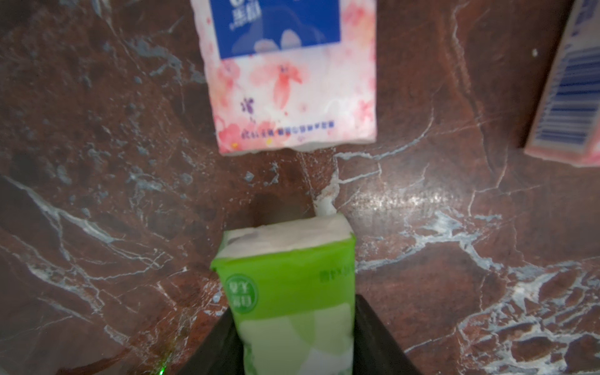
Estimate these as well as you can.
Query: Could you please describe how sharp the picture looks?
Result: The image is rather soft and blurry, so the small print is hard to read.
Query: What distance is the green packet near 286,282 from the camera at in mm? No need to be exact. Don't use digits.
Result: Sixty-eight millimetres.
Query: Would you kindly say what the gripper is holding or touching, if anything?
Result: A green and white packet
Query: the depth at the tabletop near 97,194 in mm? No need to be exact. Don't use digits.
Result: One hundred three millimetres.
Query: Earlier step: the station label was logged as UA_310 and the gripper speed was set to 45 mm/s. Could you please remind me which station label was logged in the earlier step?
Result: The station label logged earlier was UA_310.
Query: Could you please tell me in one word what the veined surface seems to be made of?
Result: Marble
